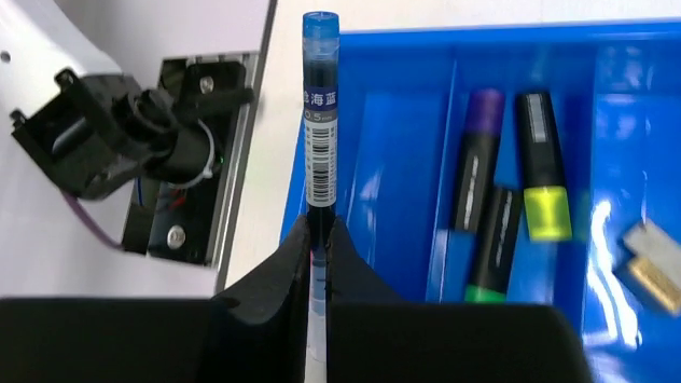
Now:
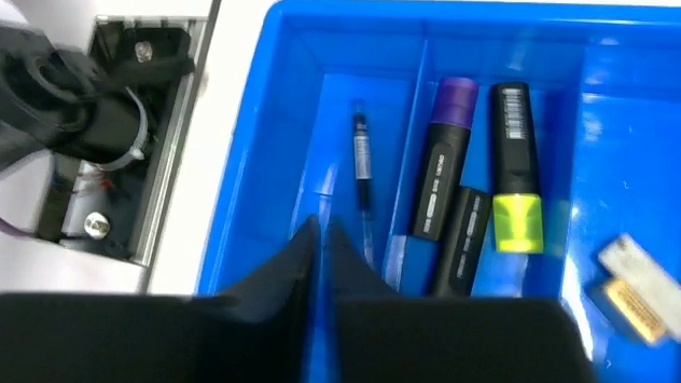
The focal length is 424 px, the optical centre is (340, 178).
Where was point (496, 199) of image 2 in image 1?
[526, 193]
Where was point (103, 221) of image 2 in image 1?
[182, 233]
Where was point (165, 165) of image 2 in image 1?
[232, 182]
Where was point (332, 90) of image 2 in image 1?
[374, 107]
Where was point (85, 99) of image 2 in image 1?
[171, 130]
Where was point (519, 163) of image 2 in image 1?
[545, 161]
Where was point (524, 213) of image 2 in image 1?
[552, 204]
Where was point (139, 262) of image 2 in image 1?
[215, 267]
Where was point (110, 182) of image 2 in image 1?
[184, 199]
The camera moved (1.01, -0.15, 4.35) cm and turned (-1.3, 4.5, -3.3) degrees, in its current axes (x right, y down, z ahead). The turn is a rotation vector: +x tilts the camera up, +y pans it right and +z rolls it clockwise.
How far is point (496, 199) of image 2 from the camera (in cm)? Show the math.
In image 1: (526, 193)
Lens distortion: small
With the camera's turn undone = (526, 193) rotated by (1.3, -4.5, 3.3) degrees = (487, 192)
Disparity in x = 487 - 496 = -9 px, too small to triangulate
Depth ≈ 25.0 cm
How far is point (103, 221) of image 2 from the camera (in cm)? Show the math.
In image 1: (182, 233)
Lens distortion: small
With the camera's turn undone = (182, 233) rotated by (1.3, -4.5, 3.3) degrees = (141, 214)
Disparity in x = 141 - 103 = 38 px
Pixels from centre = 141 - 340 = -199 px
Depth = (focal length × move right - pixels from centre × move ahead) / disparity = (424 × 1.01 - (-199) × 4.35) / 38 = (428.24 - (-865.65)) / 38 = 1293.89 / 38 = 34.0 cm
